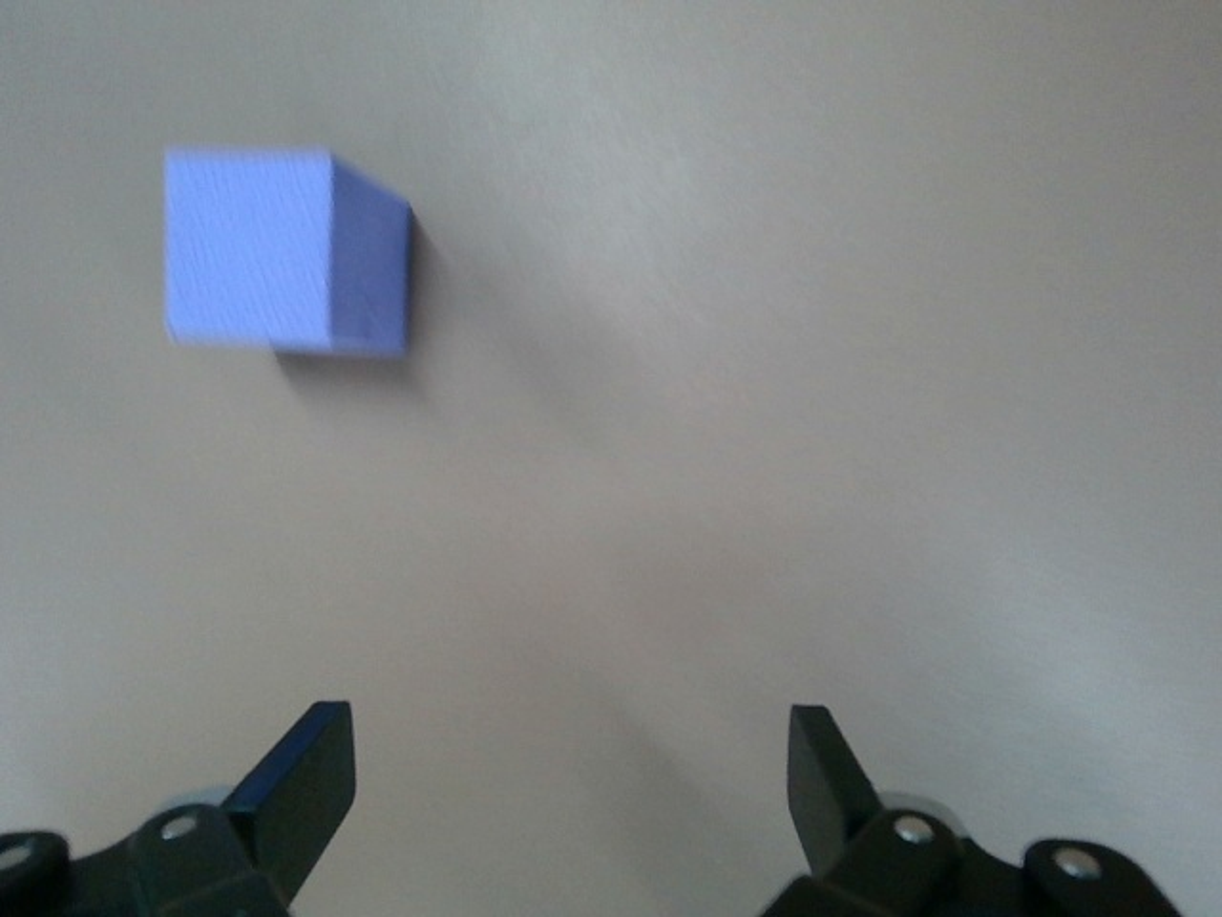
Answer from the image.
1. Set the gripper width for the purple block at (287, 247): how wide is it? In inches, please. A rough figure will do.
Best guess: 3 in.
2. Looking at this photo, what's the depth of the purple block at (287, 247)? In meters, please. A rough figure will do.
Maybe 0.24 m.
